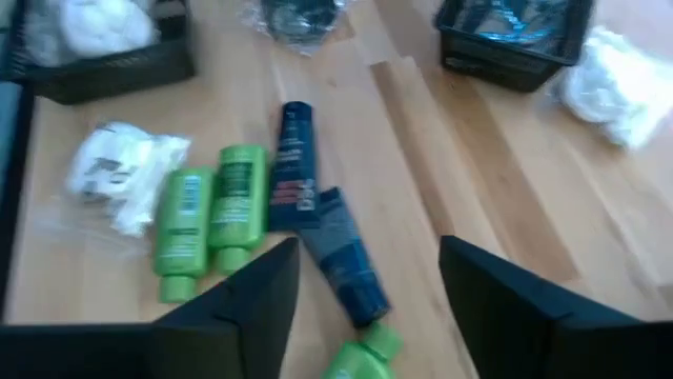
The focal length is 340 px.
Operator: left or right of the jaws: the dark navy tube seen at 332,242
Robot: left
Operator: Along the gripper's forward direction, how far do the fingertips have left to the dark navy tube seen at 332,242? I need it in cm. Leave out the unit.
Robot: 11.1
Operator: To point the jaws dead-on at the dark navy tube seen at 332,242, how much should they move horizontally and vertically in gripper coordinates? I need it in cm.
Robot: left: 1.8; down: 6.1
